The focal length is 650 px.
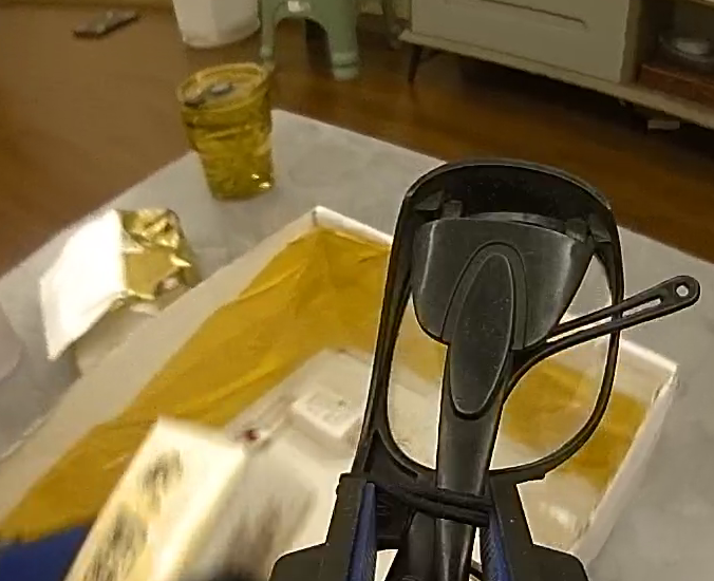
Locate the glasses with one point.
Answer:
(492,370)

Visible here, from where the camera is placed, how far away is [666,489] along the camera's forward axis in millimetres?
343

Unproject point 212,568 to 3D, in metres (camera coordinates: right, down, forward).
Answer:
(-0.031, 0.057, 0.125)

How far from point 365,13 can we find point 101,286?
5.870 feet

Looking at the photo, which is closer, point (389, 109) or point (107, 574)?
point (107, 574)

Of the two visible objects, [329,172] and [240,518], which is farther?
[329,172]

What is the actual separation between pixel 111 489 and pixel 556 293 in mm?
288

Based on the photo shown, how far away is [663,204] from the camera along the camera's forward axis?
1.320 meters

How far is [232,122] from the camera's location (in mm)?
559

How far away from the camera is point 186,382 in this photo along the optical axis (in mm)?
351

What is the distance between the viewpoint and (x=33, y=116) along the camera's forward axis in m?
2.088

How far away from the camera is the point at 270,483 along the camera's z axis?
0.137m

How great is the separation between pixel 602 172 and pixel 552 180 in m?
1.415

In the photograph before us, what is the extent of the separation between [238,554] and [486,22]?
5.249 ft

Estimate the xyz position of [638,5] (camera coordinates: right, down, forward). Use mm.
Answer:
(603, -640, 1246)

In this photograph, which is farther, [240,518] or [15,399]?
[15,399]

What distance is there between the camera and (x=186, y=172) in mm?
667

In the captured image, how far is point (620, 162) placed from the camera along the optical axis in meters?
1.455
